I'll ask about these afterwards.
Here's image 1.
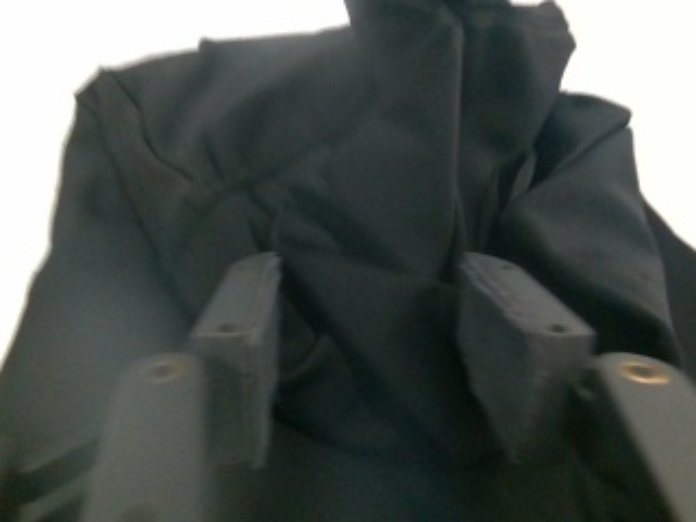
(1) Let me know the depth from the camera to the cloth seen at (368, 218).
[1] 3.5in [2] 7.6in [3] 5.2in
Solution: 3
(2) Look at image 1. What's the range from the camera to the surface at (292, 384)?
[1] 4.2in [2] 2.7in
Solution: 1
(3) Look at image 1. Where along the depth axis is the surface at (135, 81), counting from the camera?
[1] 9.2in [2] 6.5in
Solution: 2
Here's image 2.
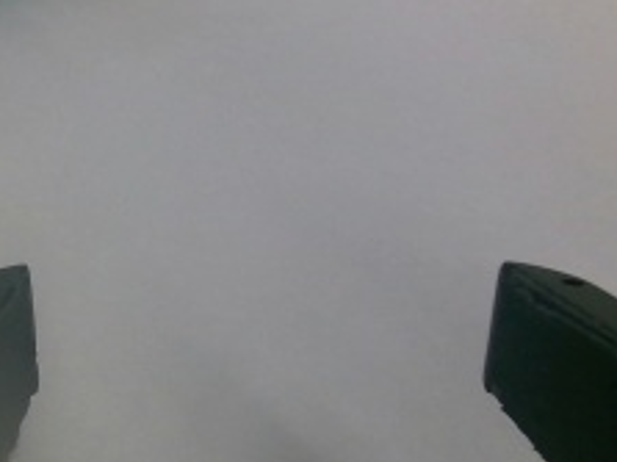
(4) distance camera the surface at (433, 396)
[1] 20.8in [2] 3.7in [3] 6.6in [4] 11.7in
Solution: 3
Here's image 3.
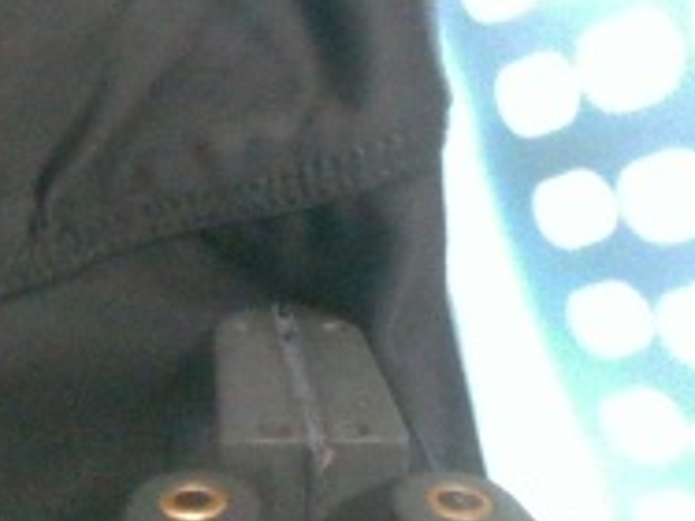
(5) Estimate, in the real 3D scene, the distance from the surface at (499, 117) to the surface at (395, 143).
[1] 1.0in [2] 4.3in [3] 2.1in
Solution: 1
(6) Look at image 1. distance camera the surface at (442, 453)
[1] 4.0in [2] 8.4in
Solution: 1
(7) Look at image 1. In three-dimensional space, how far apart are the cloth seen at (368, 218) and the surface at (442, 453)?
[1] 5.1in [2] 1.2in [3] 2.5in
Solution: 3
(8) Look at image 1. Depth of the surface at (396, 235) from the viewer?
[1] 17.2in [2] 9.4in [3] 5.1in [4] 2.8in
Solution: 3
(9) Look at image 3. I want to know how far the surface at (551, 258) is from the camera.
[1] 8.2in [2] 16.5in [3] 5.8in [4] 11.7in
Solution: 3
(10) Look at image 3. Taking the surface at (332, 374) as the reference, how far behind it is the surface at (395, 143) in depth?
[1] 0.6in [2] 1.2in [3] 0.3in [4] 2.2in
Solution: 2
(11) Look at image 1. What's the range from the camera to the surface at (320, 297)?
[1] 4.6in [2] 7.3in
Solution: 1
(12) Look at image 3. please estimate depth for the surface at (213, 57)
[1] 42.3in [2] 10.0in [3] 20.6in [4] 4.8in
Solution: 4
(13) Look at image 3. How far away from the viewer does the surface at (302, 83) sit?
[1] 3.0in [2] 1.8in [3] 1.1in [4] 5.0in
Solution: 4
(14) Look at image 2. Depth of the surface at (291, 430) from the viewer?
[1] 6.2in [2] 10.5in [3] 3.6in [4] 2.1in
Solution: 1
